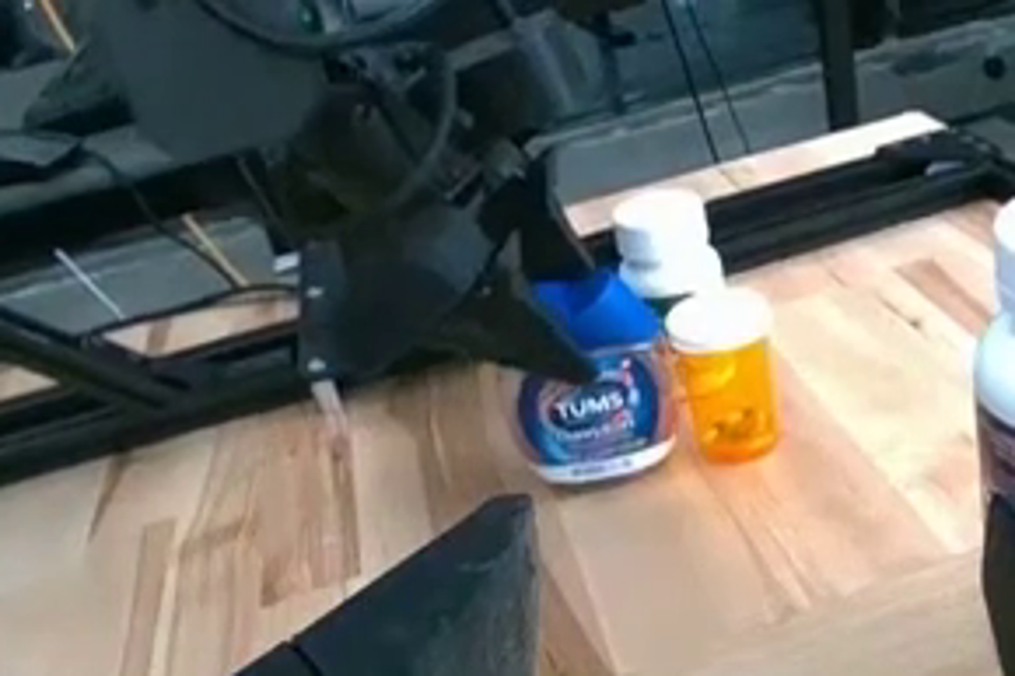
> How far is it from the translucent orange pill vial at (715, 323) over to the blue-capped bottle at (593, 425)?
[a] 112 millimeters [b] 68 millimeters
b
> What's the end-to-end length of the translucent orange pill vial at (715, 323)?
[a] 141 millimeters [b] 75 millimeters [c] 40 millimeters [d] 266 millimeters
b
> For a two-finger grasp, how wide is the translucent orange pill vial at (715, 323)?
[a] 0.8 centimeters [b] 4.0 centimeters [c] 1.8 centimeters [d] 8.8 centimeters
b
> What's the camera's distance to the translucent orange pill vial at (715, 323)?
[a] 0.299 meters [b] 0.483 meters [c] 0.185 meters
b
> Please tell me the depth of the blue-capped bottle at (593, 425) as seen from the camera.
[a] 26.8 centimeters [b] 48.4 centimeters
b
